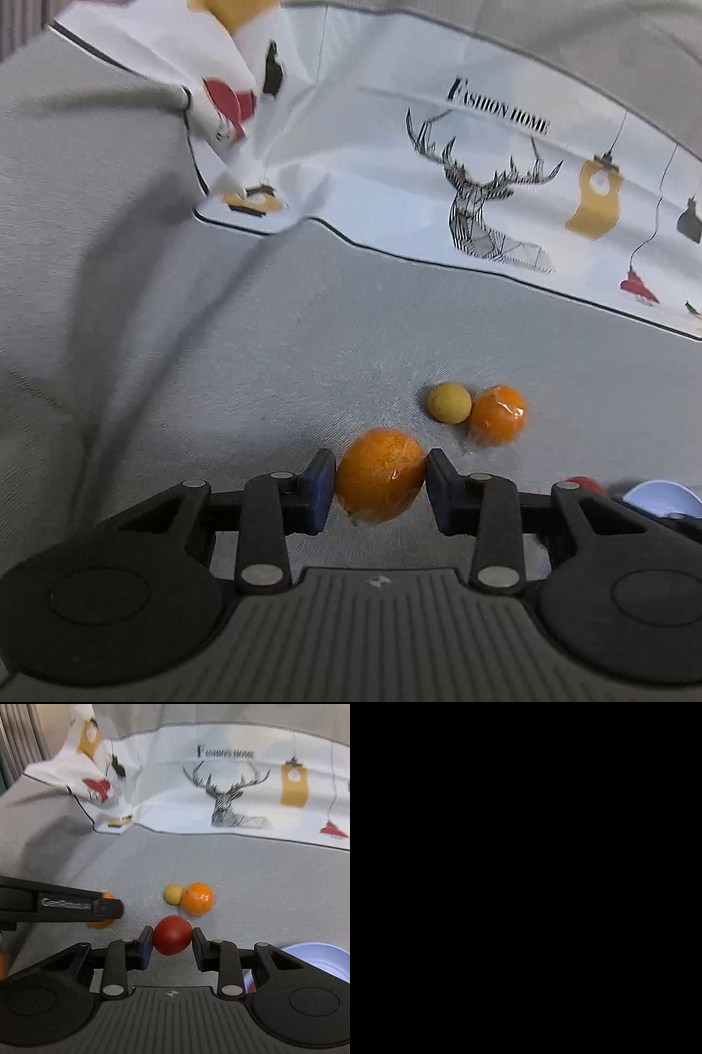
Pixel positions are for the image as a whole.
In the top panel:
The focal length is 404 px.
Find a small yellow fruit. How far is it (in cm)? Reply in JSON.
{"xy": [448, 403], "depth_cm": 25.1}
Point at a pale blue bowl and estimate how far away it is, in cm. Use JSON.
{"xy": [663, 500], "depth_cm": 25.7}
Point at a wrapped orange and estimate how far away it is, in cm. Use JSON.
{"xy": [498, 415], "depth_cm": 24.1}
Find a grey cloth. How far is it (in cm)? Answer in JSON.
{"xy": [232, 367], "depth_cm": 23.3}
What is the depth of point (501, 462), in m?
0.258
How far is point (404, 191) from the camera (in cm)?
39.6
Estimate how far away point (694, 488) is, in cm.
29.3
